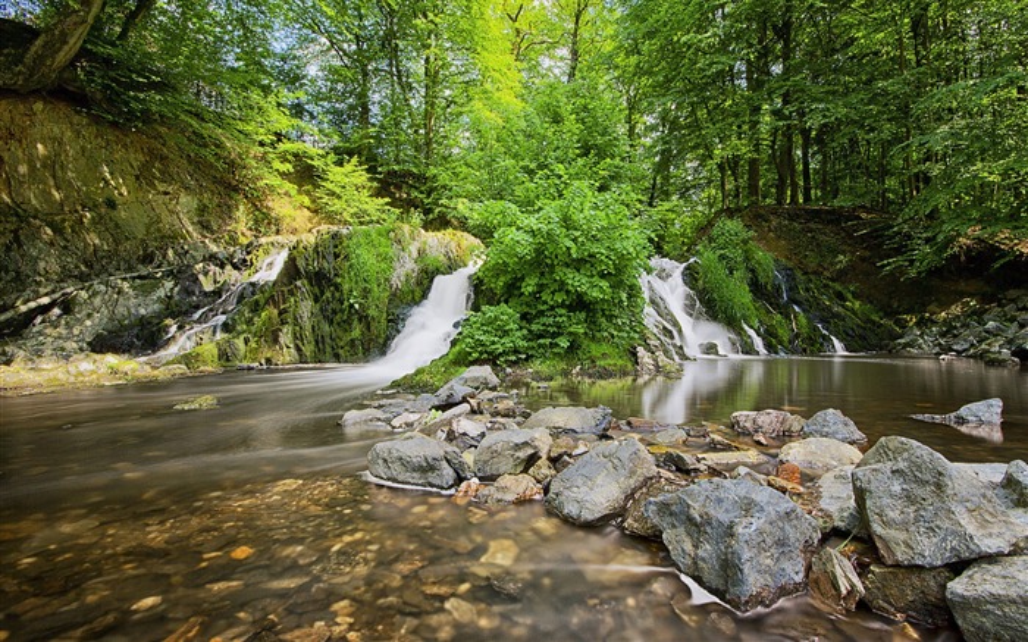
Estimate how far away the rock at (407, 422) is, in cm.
473.8
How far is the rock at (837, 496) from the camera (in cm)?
238.8
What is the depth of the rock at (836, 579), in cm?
185.0
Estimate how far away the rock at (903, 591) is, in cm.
174.5
